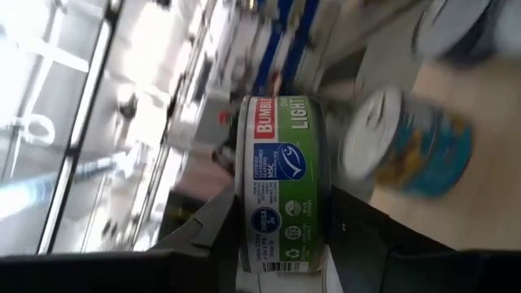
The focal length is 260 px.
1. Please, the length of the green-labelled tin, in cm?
6.9 cm
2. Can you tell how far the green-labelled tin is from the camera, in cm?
8.9 cm
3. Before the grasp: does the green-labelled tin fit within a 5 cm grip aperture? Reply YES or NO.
YES
